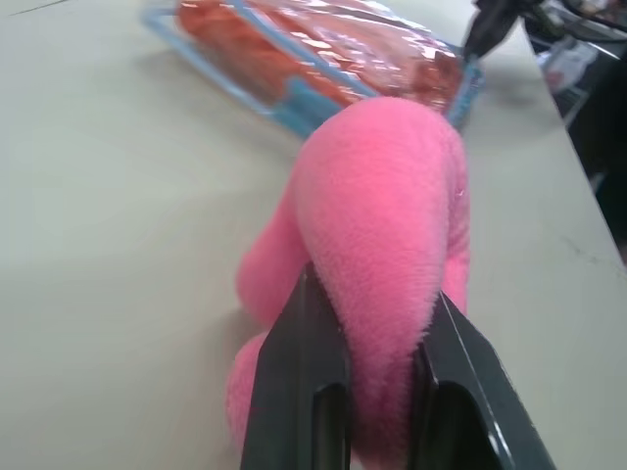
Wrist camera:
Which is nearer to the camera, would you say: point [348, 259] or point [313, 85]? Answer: point [348, 259]
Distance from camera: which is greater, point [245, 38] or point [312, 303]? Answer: point [245, 38]
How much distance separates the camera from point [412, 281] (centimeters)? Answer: 6.1
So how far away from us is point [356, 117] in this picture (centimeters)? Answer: 8.1
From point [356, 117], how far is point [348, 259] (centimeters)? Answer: 3.4
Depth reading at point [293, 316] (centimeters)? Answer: 6.4
